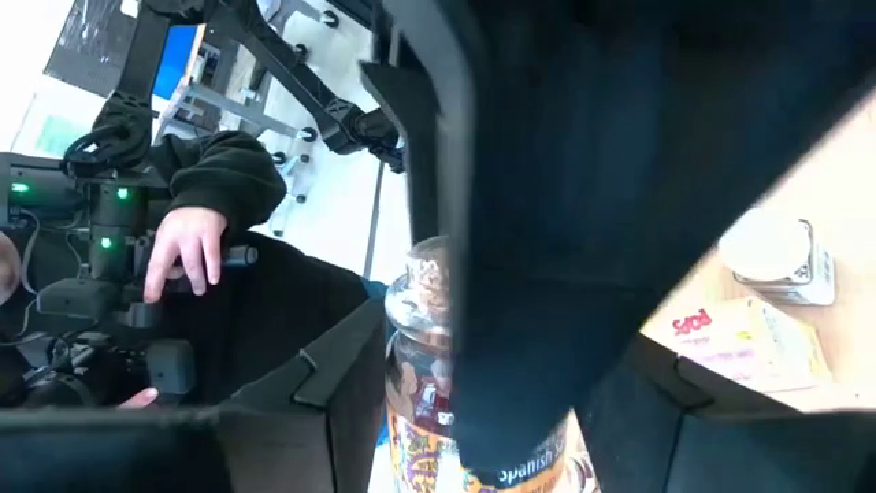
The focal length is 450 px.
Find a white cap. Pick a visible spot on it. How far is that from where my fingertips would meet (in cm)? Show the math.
Where the fingertips would meet: at (479, 319), depth: about 10.9 cm
White cap: at (764, 245), depth: about 27.1 cm
Forward = object depth - fingertip depth = 27.1 - 10.9 = 16.2 cm
Right of the fingertips: about 19.2 cm
Down from the fingertips: about -1.7 cm
Straight-line distance = sqrt(forward^2 + right^2 + down^2) = sqrt(16.2^2 + 19.2^2 + (-1.7)^2) = 25.2 cm
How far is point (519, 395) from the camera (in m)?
0.07
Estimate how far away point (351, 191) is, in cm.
289.3
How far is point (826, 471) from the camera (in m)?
0.04
